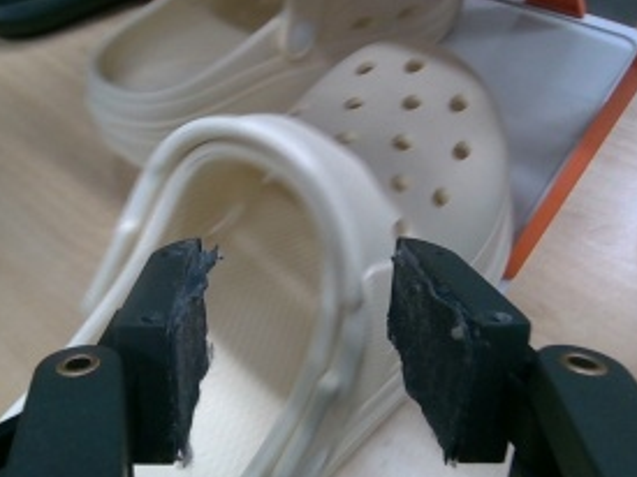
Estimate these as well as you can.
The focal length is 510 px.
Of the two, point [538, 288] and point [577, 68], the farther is point [577, 68].
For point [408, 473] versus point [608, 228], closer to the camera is point [408, 473].
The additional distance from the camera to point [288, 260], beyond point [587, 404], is 17.9 centimetres.
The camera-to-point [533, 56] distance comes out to 33.5 centimetres.
